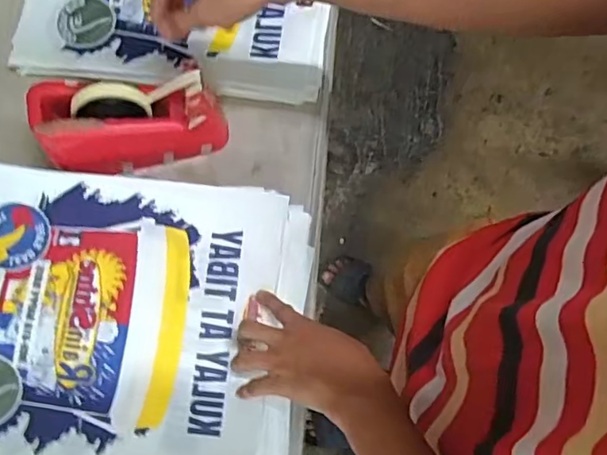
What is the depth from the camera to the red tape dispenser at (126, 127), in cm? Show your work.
Opposite edges: (30, 131), (225, 114)
Real size across the line of sight: about 21.7 cm
Size in the image = sqrt((225 - 30)^2 + (131 - 114)^2) = 196 px
Focal length: about 540 px
Distance = focal length * real size / size in the image = 540 * 21.7 / 196 = 59.8 cm
